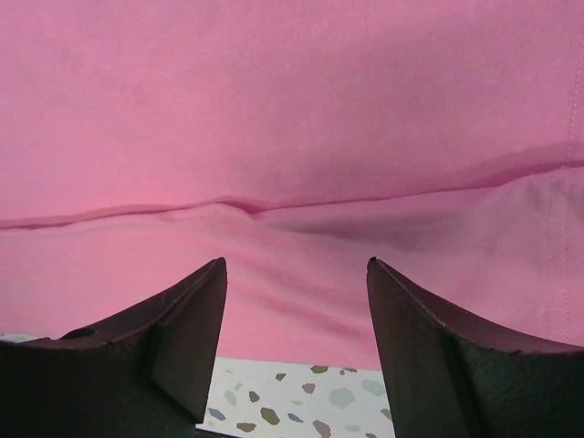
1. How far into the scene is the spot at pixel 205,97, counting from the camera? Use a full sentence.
From where the picture was taken, the spot at pixel 205,97 is about 17.0 centimetres away.
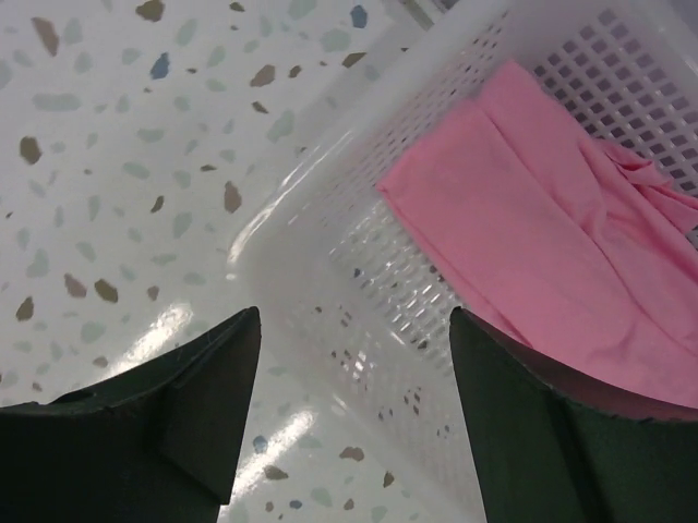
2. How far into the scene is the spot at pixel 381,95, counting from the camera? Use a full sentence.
From where the picture was taken, the spot at pixel 381,95 is about 21.0 centimetres away.
